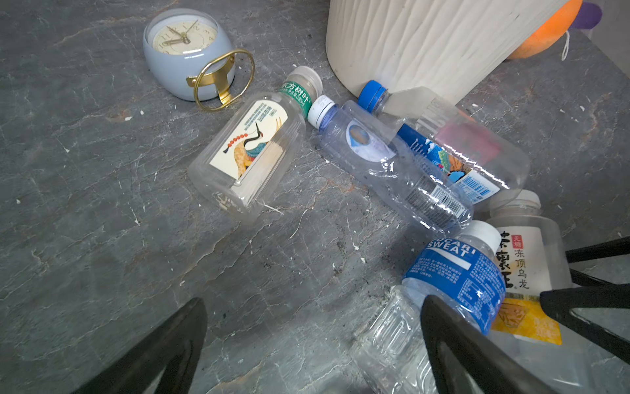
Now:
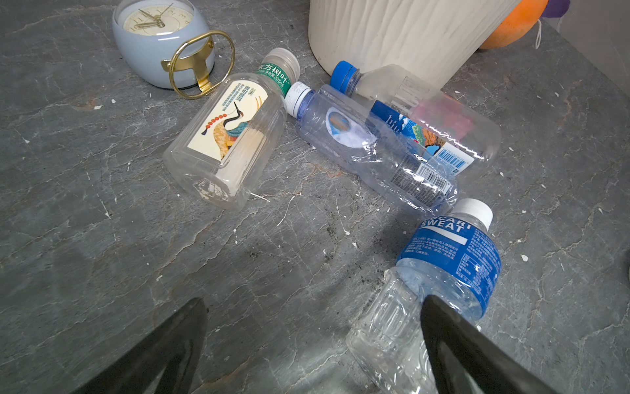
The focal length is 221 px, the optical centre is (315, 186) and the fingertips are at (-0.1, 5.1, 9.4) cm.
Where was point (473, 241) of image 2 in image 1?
[476, 267]
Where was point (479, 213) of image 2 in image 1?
[487, 236]
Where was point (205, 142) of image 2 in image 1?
[226, 160]
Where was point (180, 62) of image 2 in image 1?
[204, 79]
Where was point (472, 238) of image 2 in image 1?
[476, 264]
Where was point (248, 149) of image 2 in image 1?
[265, 167]
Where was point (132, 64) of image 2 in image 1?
[160, 79]
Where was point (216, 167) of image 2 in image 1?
[233, 184]
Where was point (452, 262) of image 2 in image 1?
[455, 286]
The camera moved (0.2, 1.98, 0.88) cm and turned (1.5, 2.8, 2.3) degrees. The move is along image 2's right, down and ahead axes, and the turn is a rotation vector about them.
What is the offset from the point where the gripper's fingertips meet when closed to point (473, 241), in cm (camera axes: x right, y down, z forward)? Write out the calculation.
In image 1: (476, 267)
Lens distortion: small
Corrected for the turn = (476, 267) rotated by (-1.5, -2.8, -2.3) degrees = (465, 265)
Parallax in y = 265 − 241 = 24 px
Pixels from centre = 265 − 186 = 79 px
Depth = (focal length × move down − pixels from centre × move ahead) / parallax = (221 × 1.98 − 79 × 0.88) / 24 = (437.58 − 69.52) / 24 = 368.06 / 24 = 15.3 cm
Right of the camera ≈ 11.0 cm
Down from the camera ≈ 3.6 cm
From the fingertips = (right, down, depth) − fingertips = (11.0, 3.6, 15.3) − (-0.1, 5.1, 9.4) = (11.1, -1.5, 5.9) cm
Would closing now pinch that exact spot? no
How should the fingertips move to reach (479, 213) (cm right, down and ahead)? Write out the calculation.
In image 1: (487, 236)
Lens distortion: small, but non-square pixels can throw off triangulation
Depth ≈ 19.0 cm
Right of the camera ≈ 14.2 cm
Down from the camera ≈ 2.2 cm
From the fingertips = (right, down, depth) − fingertips = (14.2, 2.2, 19.0) − (-0.1, 5.1, 9.4) = (14.3, -2.9, 9.6) cm
Would closing now pinch that exact spot? no
